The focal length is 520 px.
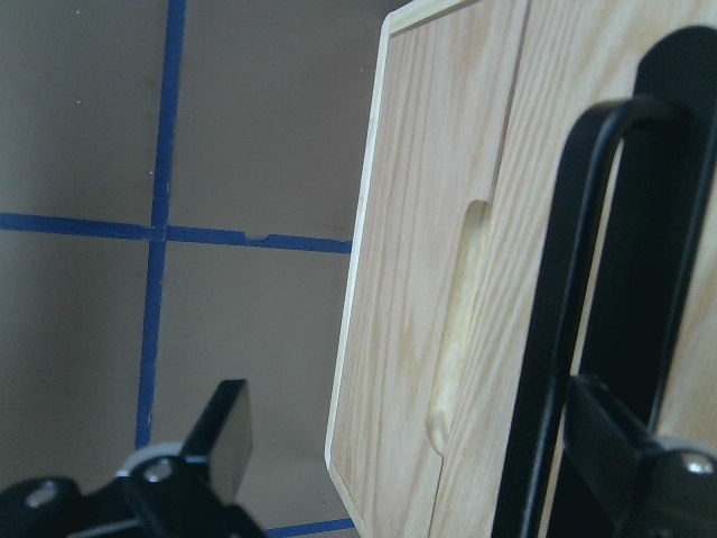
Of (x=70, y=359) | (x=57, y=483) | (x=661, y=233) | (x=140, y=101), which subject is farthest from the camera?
(x=70, y=359)

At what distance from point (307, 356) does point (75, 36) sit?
0.816 feet

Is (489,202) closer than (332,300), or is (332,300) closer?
(489,202)

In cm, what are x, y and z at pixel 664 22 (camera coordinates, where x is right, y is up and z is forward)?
(9.1, 7.5, 15.9)

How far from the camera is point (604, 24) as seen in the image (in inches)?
7.03

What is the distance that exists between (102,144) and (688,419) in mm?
318

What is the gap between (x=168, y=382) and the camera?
1.172 ft

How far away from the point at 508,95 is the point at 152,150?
0.21m

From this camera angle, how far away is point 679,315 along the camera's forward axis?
14.2cm

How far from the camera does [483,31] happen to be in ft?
0.79

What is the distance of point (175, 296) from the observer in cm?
34.5

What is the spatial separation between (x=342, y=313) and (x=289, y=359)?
2.01 inches

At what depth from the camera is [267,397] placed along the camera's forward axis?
385 mm

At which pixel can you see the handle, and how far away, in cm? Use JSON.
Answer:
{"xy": [566, 325], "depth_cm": 13.5}

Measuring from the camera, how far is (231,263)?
0.35 metres

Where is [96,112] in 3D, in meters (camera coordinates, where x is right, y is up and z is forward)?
(-0.158, 0.090, 0.305)

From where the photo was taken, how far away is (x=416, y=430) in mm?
280

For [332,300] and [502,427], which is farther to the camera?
[332,300]
